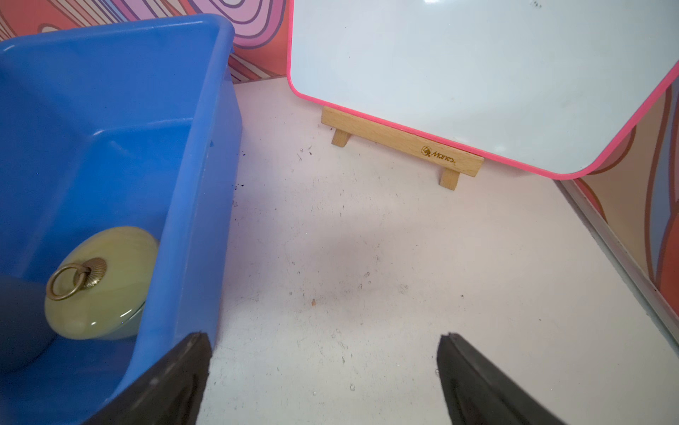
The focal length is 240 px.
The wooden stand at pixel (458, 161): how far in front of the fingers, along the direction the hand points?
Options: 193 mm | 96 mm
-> 193 mm
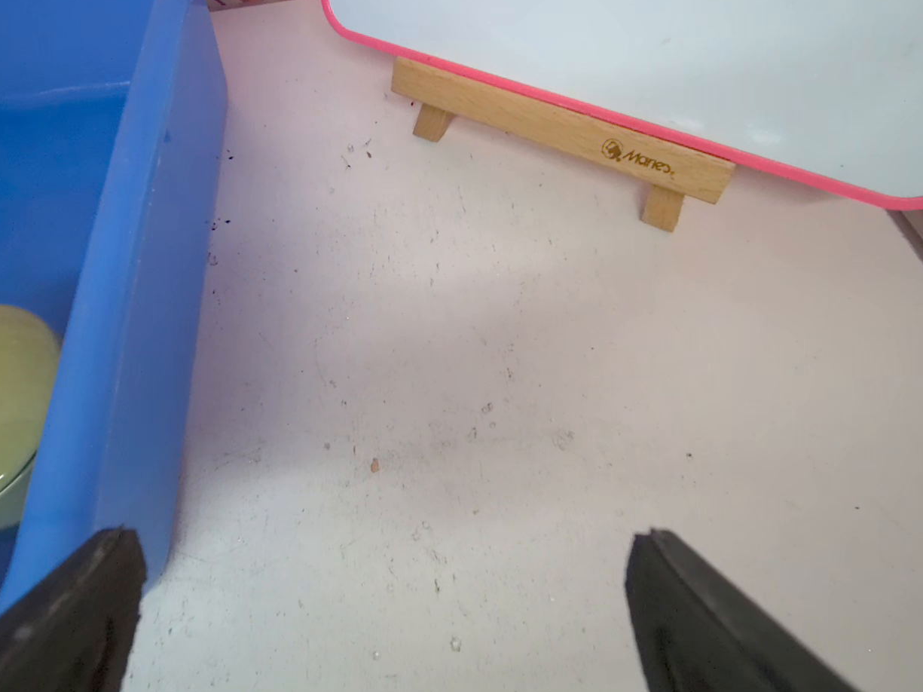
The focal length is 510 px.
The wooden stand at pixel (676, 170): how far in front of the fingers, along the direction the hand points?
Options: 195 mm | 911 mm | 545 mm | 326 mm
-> 195 mm
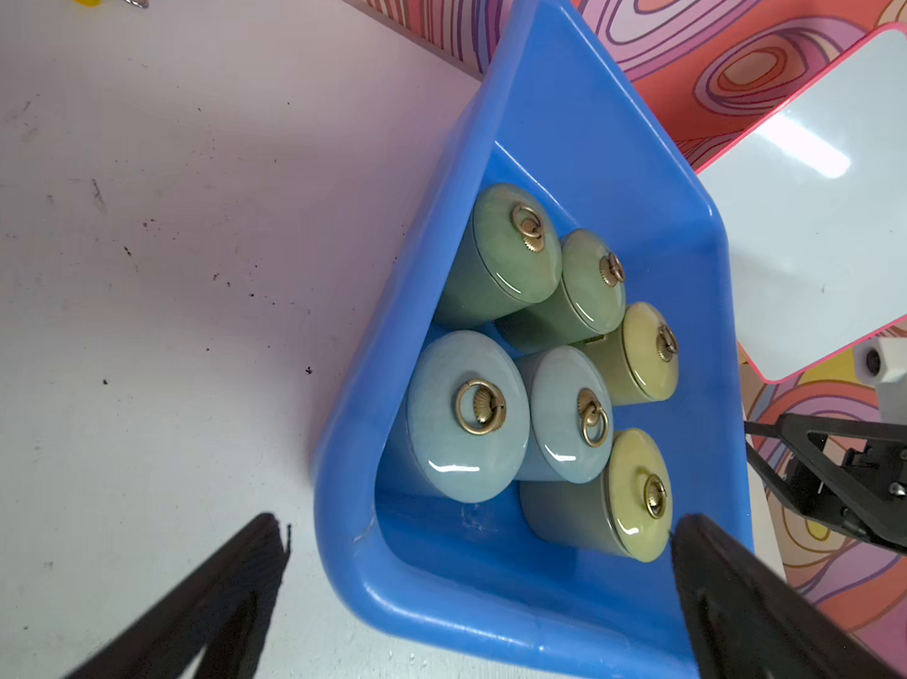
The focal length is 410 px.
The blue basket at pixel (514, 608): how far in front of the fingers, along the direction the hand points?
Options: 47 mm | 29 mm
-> 29 mm
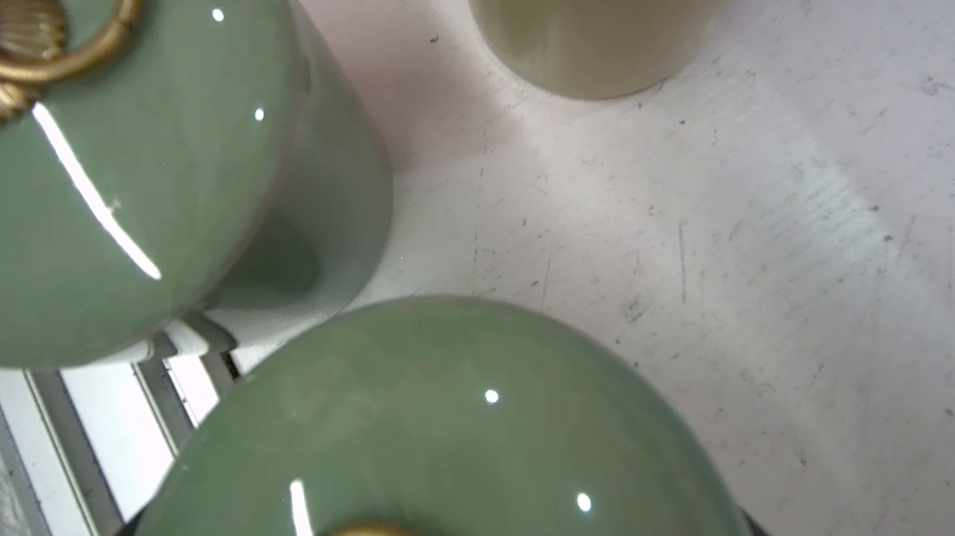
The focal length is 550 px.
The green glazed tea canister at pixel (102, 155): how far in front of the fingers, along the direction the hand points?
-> 8 mm
